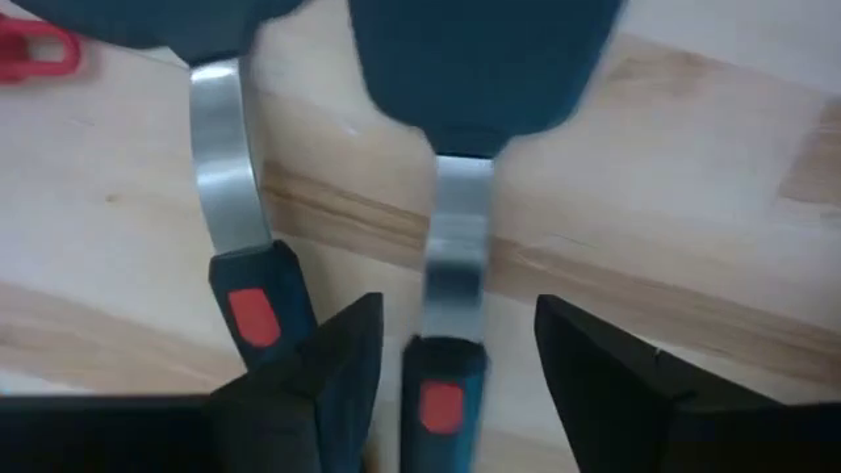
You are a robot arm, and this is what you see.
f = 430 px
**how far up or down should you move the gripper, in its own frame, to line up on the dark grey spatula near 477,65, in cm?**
5.9 centimeters up

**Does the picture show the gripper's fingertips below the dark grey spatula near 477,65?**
yes

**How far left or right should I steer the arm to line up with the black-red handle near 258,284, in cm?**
5.7 centimeters left

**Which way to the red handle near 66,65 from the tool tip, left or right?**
left

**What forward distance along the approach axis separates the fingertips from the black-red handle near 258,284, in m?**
approximately 0.014 meters

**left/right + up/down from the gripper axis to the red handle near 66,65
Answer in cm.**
12.1 centimeters left, 6.0 centimeters up

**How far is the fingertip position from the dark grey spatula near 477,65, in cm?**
approximately 6.9 centimeters

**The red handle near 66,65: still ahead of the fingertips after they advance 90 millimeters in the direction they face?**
no

